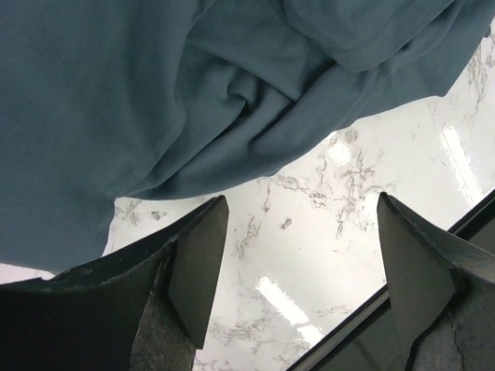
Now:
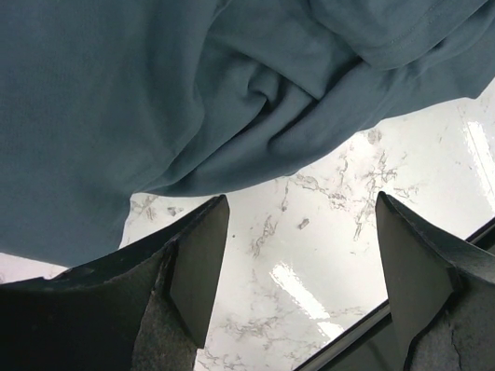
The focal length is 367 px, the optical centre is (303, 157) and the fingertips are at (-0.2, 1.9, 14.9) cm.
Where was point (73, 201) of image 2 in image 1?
[58, 204]
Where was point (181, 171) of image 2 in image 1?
[164, 173]
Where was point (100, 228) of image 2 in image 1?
[85, 231]
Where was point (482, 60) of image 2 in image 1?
[447, 60]
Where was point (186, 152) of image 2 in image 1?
[169, 155]
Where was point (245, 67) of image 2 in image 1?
[224, 71]
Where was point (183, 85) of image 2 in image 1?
[164, 88]
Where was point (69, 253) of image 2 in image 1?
[54, 257]
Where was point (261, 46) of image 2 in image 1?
[239, 50]
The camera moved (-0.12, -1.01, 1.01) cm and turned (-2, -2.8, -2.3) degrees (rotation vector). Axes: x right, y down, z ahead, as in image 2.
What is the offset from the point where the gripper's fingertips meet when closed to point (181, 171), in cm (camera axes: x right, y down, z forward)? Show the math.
Same point in image 1: (164, 173)
Lens distortion: small
Without the rotation = (164, 173) rotated by (2, 2.8, 2.3) degrees = (184, 155)
Disparity in y = 155 - 171 = -16 px
Pixels from centre = 155 - 157 = -2 px
Depth = (focal length * move down - pixels from centre * move ahead) / disparity = (367 * (-1.01) - (-2) * 1.01) / (-16) = (-370.67 - (-2.02)) / (-16) = -368.65 / (-16) = 23.0 cm
Right of the camera = (x - centre x) * depth / focal length = (181 - 303) * 23.0 / 367 = -7.6 cm
Down from the camera = (y - centre y) * depth / focal length = (171 - 157) * 23.0 / 367 = 0.9 cm
From the fingertips = (right, down, depth) - fingertips = (-7.6, 0.9, 23.0) - (-0.2, 1.9, 14.9) = (-7.4, -1.0, 8.1) cm
Would closing now pinch that exact spot? no
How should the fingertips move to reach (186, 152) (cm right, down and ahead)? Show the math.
Same point in image 1: (169, 155)
Lens distortion: small
Without the rotation = (169, 155) rotated by (2, 2.8, 2.3) degrees = (189, 137)
Disparity in y = 137 - 152 = -15 px
Pixels from centre = 137 - 157 = -20 px
Depth = (focal length * move down - pixels from centre * move ahead) / disparity = (367 * (-1.01) - (-20) * 1.01) / (-15) = (-370.67 - (-20.2)) / (-15) = -350.47 / (-15) = 23.4 cm
Right of the camera = (x - centre x) * depth / focal length = (186 - 303) * 23.4 / 367 = -7.5 cm
Down from the camera = (y - centre y) * depth / focal length = (152 - 157) * 23.4 / 367 = -0.3 cm
From the fingertips = (right, down, depth) - fingertips = (-7.5, -0.3, 23.4) - (-0.2, 1.9, 14.9) = (-7.3, -2.2, 8.5) cm
Would closing now pinch that exact spot? no
